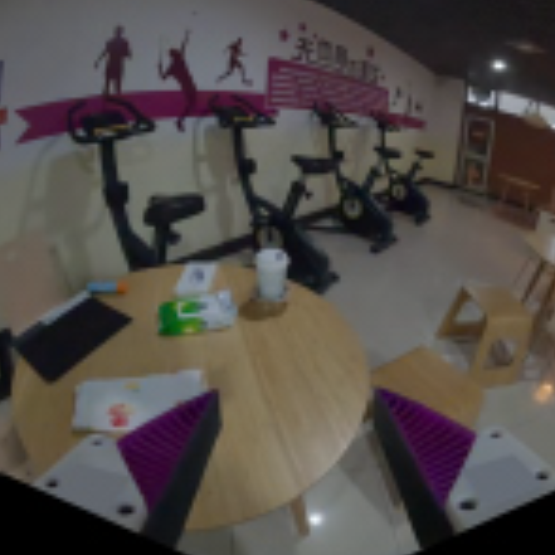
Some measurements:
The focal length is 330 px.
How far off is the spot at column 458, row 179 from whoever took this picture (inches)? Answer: about 261.9 in
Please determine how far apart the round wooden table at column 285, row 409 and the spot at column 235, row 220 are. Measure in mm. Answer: about 2663 mm
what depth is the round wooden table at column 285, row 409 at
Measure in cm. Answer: about 62.1 cm
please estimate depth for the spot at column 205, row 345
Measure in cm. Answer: about 78.7 cm
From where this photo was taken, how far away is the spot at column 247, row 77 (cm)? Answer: about 256.5 cm
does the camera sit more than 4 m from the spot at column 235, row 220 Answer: no
